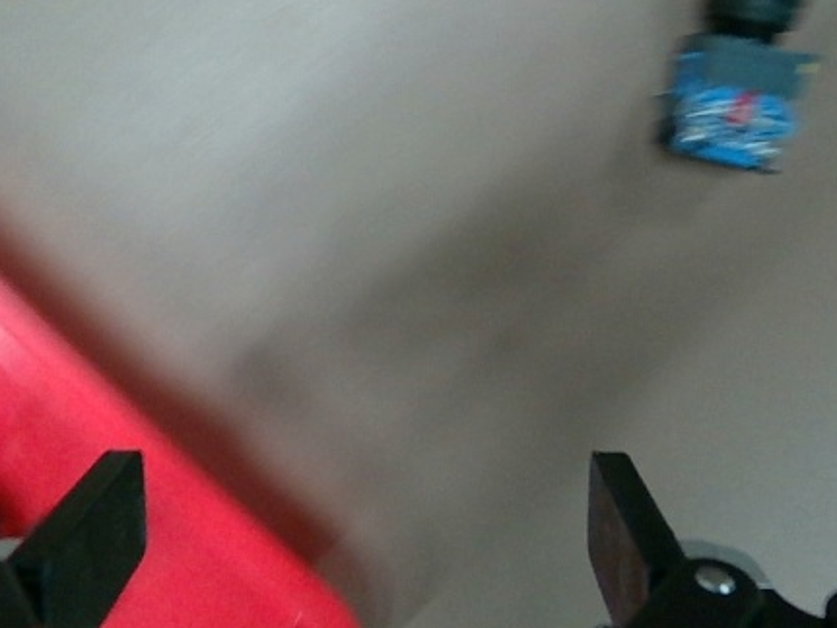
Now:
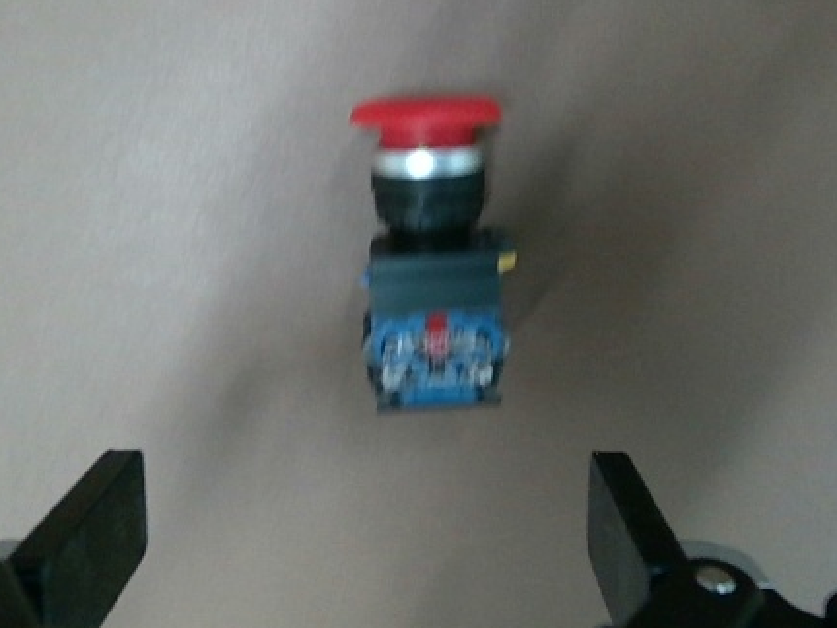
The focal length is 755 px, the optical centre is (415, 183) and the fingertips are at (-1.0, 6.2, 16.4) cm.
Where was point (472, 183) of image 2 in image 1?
out of view
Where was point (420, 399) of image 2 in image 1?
[706, 155]
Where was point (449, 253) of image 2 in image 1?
[772, 45]
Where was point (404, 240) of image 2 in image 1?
[739, 25]
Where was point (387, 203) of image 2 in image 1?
out of view
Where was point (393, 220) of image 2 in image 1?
[731, 8]
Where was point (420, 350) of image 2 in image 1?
[723, 117]
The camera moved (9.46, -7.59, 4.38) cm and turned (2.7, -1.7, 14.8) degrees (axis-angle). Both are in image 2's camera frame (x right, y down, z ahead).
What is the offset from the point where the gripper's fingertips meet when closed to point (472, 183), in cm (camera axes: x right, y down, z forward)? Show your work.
Same point in image 1: out of view, so can't triangulate
Depth ≈ 18.7 cm
Right of the camera = (x − centre x) × depth / focal length = (472 − 415) × 18.7 / 755 = 1.4 cm
Down from the camera = (y − centre y) × depth / focal length = (183 − 183) × 18.7 / 755 = 0.0 cm
From the fingertips = (right, down, depth) − fingertips = (1.4, 0.0, 18.7) − (-1.0, 6.2, 16.4) = (2.4, -6.2, 2.3) cm
Between the fingers? no
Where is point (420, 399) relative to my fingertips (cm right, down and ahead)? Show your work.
Same point in image 1: (706, 155)
Lens distortion: small
Without the rotation = (706, 155) rotated by (-2.7, 1.7, -14.8) degrees = (718, 113)
Shift in x = 718 − 420 = 298 px
Pixels from centre = 718 − 415 = 303 px
Depth = (focal length × move right − pixels from centre × move ahead) / shift = (755 × 9.46 − 303 × 4.38) / 298 = (7142.3 − 1327.14) / 298 = 5815.16 / 298 = 19.5 cm
Right of the camera = (x − centre x) × depth / focal length = (420 − 415) × 19.5 / 755 = 0.1 cm
Down from the camera = (y − centre y) × depth / focal length = (399 − 183) × 19.5 / 755 = 5.6 cm
From the fingertips = (right, down, depth) − fingertips = (0.1, 5.6, 19.5) − (-1.0, 6.2, 16.4) = (1.1, -0.6, 3.1) cm
Between the fingers? no
